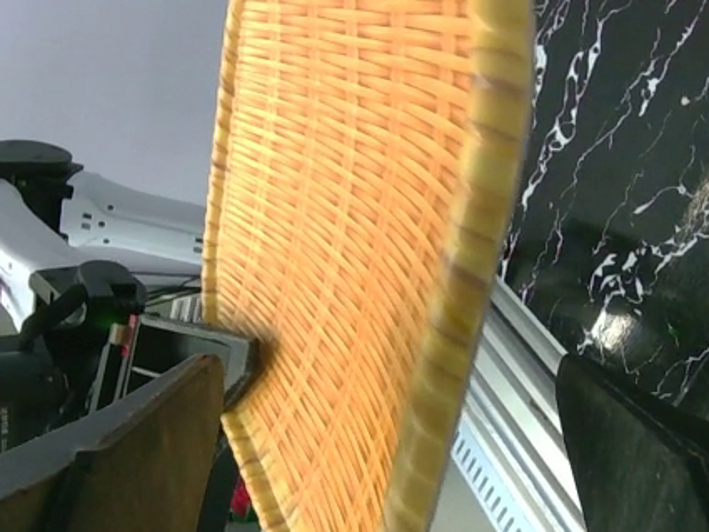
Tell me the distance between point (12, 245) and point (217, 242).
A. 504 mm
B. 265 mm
B

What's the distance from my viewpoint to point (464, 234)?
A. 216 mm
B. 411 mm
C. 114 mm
C

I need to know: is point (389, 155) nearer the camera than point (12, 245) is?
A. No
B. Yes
B

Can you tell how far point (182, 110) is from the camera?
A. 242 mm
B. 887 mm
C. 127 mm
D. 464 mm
B

